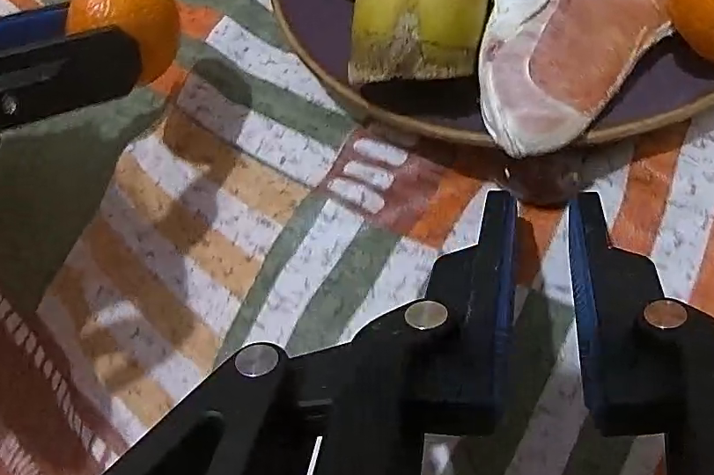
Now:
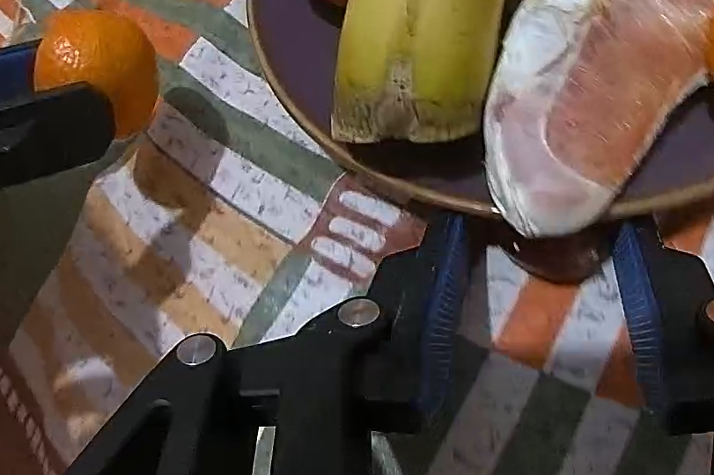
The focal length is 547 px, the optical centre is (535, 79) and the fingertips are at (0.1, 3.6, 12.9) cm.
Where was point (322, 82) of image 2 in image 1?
[339, 43]
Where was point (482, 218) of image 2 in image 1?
[478, 146]
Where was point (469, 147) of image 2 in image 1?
[467, 88]
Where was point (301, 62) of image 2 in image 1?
[318, 30]
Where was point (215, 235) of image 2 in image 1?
[239, 186]
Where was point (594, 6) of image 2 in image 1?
out of view
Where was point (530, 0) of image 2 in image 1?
out of view
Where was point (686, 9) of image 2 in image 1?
out of view
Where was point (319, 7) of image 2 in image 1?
out of view
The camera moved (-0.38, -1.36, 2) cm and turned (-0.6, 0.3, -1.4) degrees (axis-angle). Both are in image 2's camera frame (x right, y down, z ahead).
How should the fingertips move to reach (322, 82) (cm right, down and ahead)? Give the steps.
In image 1: (339, 43)
Lens distortion: small
With the camera's turn undone = (339, 43) rotated by (0.6, -0.3, 1.4) degrees = (337, 32)
Disparity in y = 32 - 82 = -50 px
Pixels from centre = 32 - 79 = -47 px
Depth = (focal length · move down - pixels from centre · move ahead) / disparity = (547 · (-1.36) - (-47) · 2) / (-50) = (-743.92 - (-94)) / (-50) = -649.92 / (-50) = 13.0 cm
Right of the camera ≈ -5.4 cm
Down from the camera ≈ 0.1 cm
From the fingertips = (right, down, depth) - fingertips = (-5.4, 0.1, 13.0) - (0.1, 3.6, 12.9) = (-5.5, -3.5, 0.1) cm
If I closed now, would that point be between the fingertips? no
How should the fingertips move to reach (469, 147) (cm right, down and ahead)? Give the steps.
In image 1: (467, 88)
Lens distortion: small
With the camera's turn undone = (467, 88) rotated by (0.6, -0.3, 1.4) degrees = (464, 81)
Disparity in y = 81 - 147 = -66 px
Pixels from centre = 81 - 79 = 2 px
Depth = (focal length · move down - pixels from centre · move ahead) / disparity = (547 · (-1.36) - 2 · 2) / (-66) = (-743.92 - 4) / (-66) = -747.92 / (-66) = 11.3 cm
Right of the camera = (x - centre x) · depth / focal length = (469 - 535) · 11.3 / 547 = -1.4 cm
Down from the camera = (y - centre y) · depth / focal length = (147 - 79) · 11.3 / 547 = 1.4 cm
From the fingertips = (right, down, depth) - fingertips = (-1.4, 1.4, 11.3) - (0.1, 3.6, 12.9) = (-1.5, -2.2, -1.6) cm
If I closed now, would that point be between the fingertips? no
